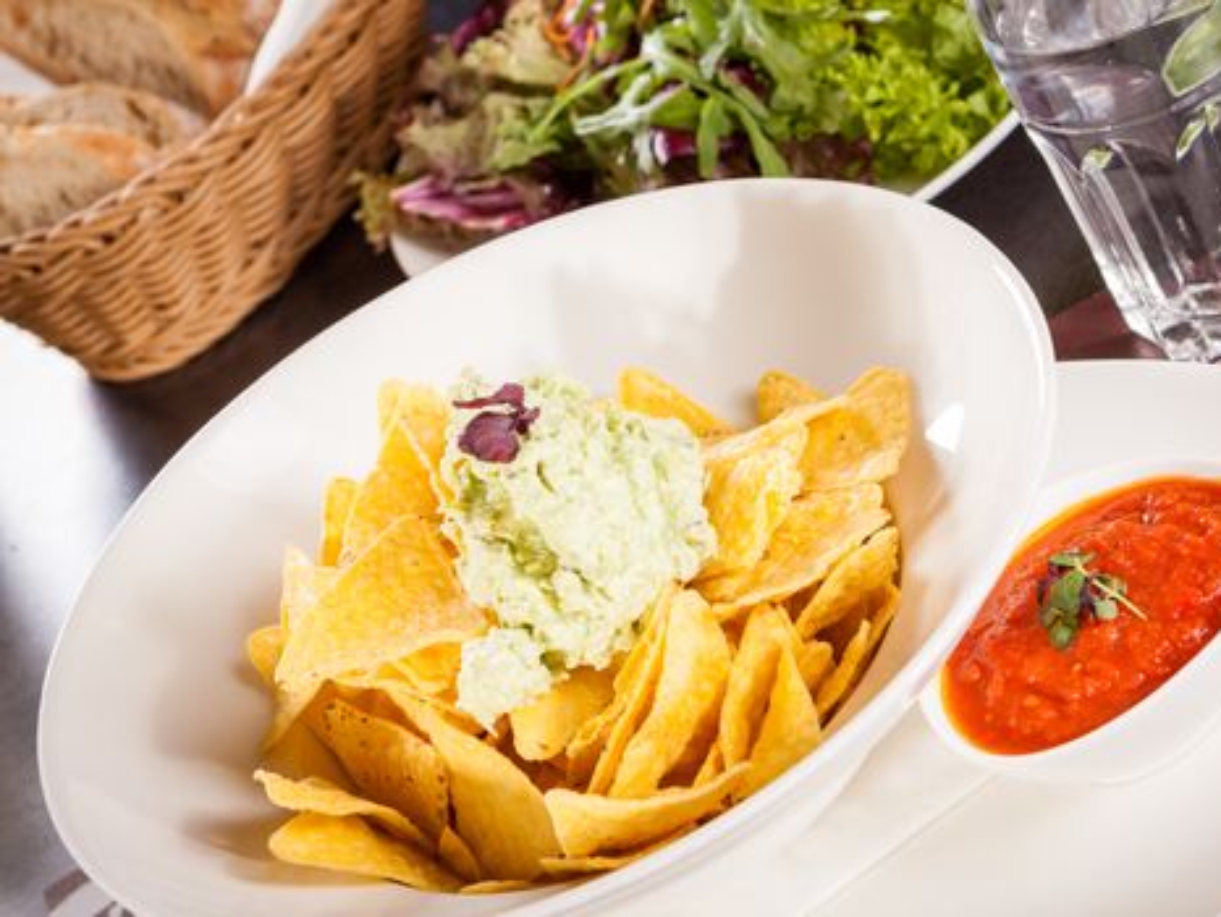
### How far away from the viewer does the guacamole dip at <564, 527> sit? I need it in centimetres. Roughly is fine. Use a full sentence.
In this image, the depth of the guacamole dip at <564, 527> is roughly 69 cm.

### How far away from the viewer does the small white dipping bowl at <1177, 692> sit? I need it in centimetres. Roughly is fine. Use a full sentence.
In this image, the depth of the small white dipping bowl at <1177, 692> is roughly 66 cm.

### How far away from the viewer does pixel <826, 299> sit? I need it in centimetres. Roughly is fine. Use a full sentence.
In this image, the depth of pixel <826, 299> is roughly 80 cm.

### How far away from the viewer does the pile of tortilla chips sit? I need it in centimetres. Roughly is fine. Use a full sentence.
In this image, the depth of the pile of tortilla chips is roughly 69 cm.

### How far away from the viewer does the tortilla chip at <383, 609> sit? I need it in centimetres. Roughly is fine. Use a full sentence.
In this image, the depth of the tortilla chip at <383, 609> is roughly 71 cm.

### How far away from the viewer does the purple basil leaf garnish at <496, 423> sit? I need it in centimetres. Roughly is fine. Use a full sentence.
In this image, the depth of the purple basil leaf garnish at <496, 423> is roughly 70 cm.

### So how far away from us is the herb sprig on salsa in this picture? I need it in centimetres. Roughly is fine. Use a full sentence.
The distance between the lens and the herb sprig on salsa is 69 cm.

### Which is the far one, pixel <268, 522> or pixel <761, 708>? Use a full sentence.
Of pixel <268, 522> and pixel <761, 708>, the more remote from the camera is pixel <268, 522>.

